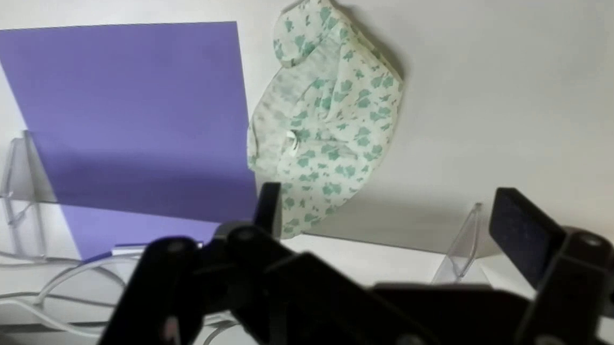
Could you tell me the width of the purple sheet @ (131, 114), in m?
0.257 meters
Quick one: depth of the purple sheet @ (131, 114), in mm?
470 millimeters
